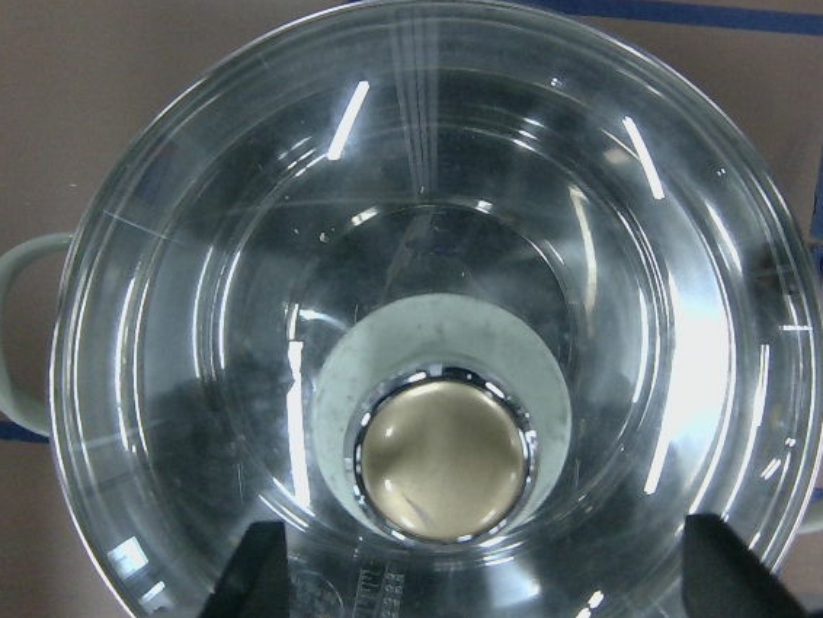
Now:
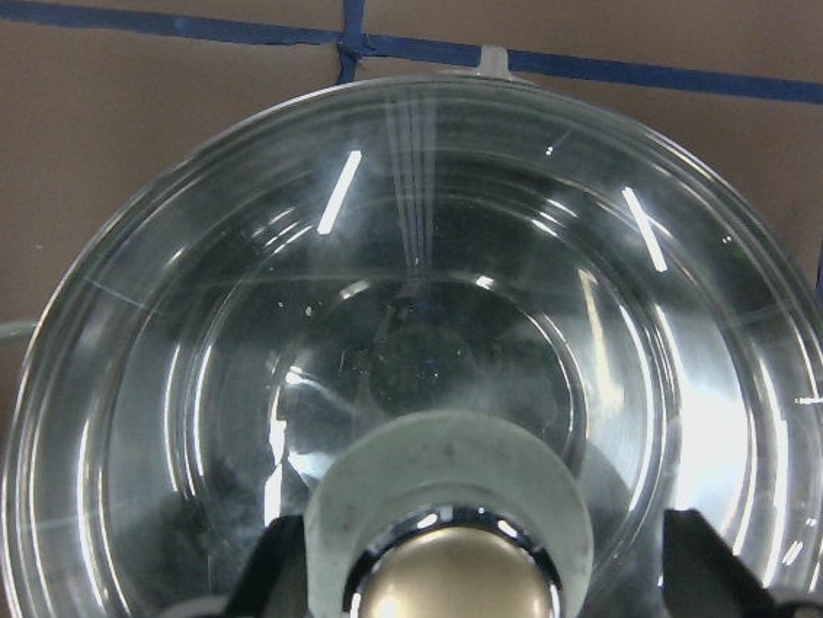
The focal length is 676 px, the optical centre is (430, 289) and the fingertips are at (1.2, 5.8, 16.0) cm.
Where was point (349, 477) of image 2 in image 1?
[352, 353]
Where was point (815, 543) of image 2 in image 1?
[790, 460]
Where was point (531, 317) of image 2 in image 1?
[532, 242]
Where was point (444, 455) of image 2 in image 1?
[435, 333]
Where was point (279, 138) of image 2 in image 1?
[287, 59]
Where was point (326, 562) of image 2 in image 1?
[333, 428]
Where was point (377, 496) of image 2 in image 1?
[376, 368]
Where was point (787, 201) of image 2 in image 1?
[785, 131]
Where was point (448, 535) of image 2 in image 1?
[436, 388]
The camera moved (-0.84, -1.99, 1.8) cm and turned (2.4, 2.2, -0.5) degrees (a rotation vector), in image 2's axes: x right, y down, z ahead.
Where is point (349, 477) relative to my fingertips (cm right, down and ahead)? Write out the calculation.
Same point in image 1: (352, 353)
Lens distortion: small
Corrected for the turn = (352, 353) rotated by (-2.4, -2.2, 0.5) degrees = (324, 381)
Parallax in y = 381 - 477 = -96 px
Pixels from centre = 381 - 289 = 92 px
Depth = (focal length · move down - pixels from centre · move ahead) / parallax = (676 · (-1.99) - 92 · 1.8) / (-96) = (-1345.24 - 165.6) / (-96) = -1510.84 / (-96) = 15.7 cm
Right of the camera = (x - centre x) · depth / focal length = (349 - 430) · 15.7 / 676 = -1.9 cm
Down from the camera = (y - centre y) · depth / focal length = (477 - 289) · 15.7 / 676 = 4.4 cm
From the fingertips = (right, down, depth) - fingertips = (-1.9, 4.4, 15.7) - (1.2, 5.8, 16.0) = (-3.1, -1.4, -0.3) cm
Between the fingers? maybe
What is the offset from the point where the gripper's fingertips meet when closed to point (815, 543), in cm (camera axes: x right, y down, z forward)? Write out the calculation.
Same point in image 1: (790, 460)
Lens distortion: small
Corrected for the turn = (790, 460) rotated by (-2.4, -2.2, 0.5) degrees = (760, 490)
Parallax in x = 760 - 815 = -55 px
Pixels from centre = 760 - 430 = 330 px
Depth = (focal length · move right - pixels from centre · move ahead) / parallax = (676 · (-0.84) - 330 · 1.8) / (-55) = (-567.84 - 594) / (-55) = -1161.84 / (-55) = 21.1 cm
Right of the camera = (x - centre x) · depth / focal length = (815 - 430) · 21.1 / 676 = 12.0 cm
Down from the camera = (y - centre y) · depth / focal length = (543 - 289) · 21.1 / 676 = 7.9 cm
From the fingertips = (right, down, depth) - fingertips = (12.0, 7.9, 21.1) - (1.2, 5.8, 16.0) = (10.8, 2.1, 5.1) cm
Between the fingers? no
